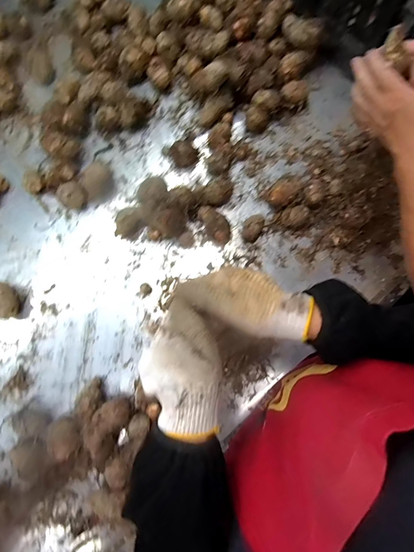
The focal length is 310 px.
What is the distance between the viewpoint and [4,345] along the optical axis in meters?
0.510

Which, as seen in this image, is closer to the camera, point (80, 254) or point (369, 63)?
point (369, 63)

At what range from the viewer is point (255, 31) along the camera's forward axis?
564 mm

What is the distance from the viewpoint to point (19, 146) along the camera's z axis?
1.903 ft

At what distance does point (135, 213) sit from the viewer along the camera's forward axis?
0.515 meters

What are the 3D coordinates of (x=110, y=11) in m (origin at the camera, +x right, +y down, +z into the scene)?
(-0.187, -0.512, 0.596)

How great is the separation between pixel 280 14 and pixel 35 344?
730 millimetres

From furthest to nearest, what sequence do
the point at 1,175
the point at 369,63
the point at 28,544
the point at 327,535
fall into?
the point at 1,175 > the point at 28,544 > the point at 369,63 > the point at 327,535

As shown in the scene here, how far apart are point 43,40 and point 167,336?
693mm

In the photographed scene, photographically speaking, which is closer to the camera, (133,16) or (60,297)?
(60,297)

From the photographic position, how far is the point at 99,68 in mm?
570

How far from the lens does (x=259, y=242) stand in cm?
54.4

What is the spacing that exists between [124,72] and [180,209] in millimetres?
305

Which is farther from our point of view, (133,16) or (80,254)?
(133,16)

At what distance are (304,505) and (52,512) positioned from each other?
1.403 feet

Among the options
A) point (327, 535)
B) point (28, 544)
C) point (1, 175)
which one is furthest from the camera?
point (1, 175)

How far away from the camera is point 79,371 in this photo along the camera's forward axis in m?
0.502

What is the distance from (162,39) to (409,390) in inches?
27.01

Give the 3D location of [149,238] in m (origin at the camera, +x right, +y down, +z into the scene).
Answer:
(-0.102, -0.065, 0.543)

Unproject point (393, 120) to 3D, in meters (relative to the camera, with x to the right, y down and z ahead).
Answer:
(0.238, -0.199, 0.393)

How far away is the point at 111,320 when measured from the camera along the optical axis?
0.518m

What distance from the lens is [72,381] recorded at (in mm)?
495

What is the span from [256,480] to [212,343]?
12.6 cm
